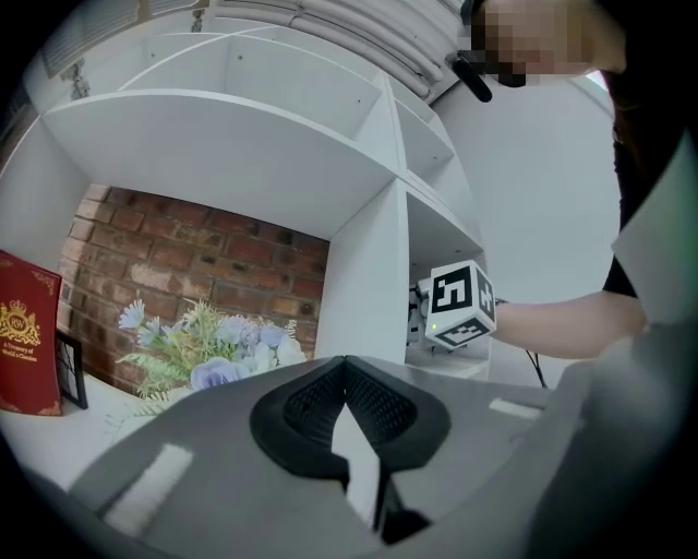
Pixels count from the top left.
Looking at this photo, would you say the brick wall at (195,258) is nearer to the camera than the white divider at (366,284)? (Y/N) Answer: N
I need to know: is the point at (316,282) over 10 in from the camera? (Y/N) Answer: Y
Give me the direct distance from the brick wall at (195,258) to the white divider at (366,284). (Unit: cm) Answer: Around 39.2 cm.
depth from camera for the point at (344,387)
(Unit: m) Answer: The point at (344,387) sits about 0.101 m away.
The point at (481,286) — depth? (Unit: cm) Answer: About 15.0 cm.
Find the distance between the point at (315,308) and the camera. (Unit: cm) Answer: I'd estimate 42.7 cm.
